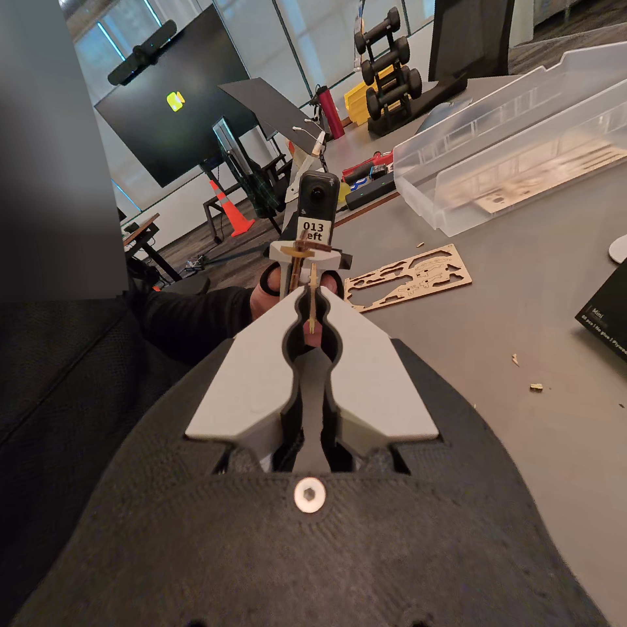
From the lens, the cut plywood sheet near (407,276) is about 38 centimetres away.
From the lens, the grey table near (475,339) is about 26 centimetres away.
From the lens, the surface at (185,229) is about 480 centimetres away.
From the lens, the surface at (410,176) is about 51 centimetres away.
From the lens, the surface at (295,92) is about 402 centimetres away.
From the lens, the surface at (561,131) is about 30 centimetres away.
